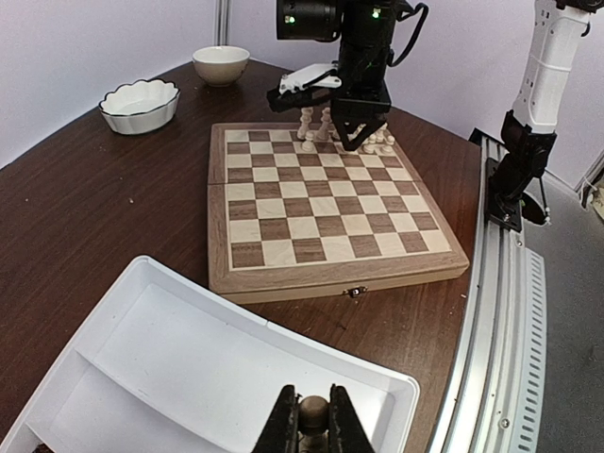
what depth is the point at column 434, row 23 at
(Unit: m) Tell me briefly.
Roughly 0.530 m from the viewpoint.

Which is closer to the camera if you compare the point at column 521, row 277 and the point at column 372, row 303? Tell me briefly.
the point at column 372, row 303

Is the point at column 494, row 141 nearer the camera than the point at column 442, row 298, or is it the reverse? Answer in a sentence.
The point at column 442, row 298 is closer.

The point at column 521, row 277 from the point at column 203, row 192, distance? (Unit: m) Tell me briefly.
Close to 0.439 m.

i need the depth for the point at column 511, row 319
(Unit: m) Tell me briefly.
Looks like 0.322 m.

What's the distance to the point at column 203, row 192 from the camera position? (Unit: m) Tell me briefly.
Estimated at 0.379 m.

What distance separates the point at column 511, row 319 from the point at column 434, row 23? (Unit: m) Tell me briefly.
Estimated: 0.586 m.

